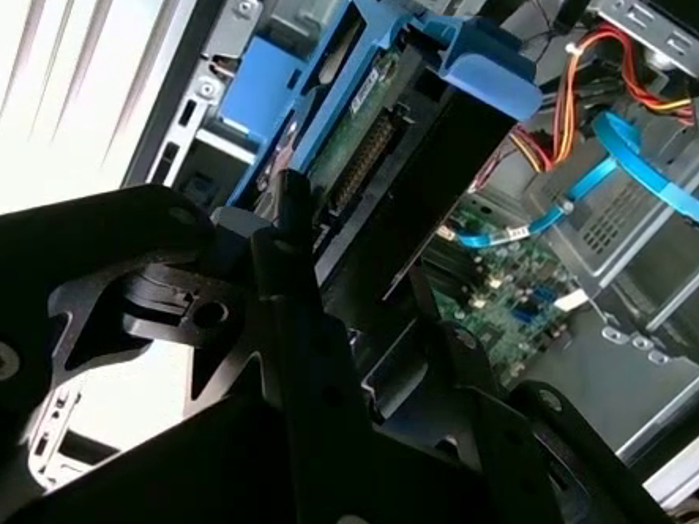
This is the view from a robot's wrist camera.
Is it the point at (193, 450) or the point at (649, 471) that's farther from the camera?
A. the point at (193, 450)
B. the point at (649, 471)
Answer: B
How far off is the point at (95, 128) from whoever took this picture?
A. 42.0 inches
B. 27.1 inches
C. 17.5 inches
Answer: C
Hey, which is nearer the camera, the point at (134, 283) or the point at (567, 333)?
A. the point at (134, 283)
B. the point at (567, 333)
Answer: A
So how far away from us is the point at (549, 515) in this picture?
A. 1.9 inches
B. 3.4 inches
C. 1.1 inches
D. 5.9 inches
Answer: B
What's the camera depth reading for the point at (381, 168)?
A. 3.5 inches
B. 5.2 inches
Answer: B
I want to know how far the point at (95, 128) is from the point at (649, 471).
A. 4.3 inches
B. 8.6 inches
C. 17.2 inches
Answer: C
Give the 3D distance separating the point at (549, 515) and the point at (567, 333).
A. 18.2 inches
B. 9.3 inches
C. 2.5 inches
D. 4.8 inches
Answer: A
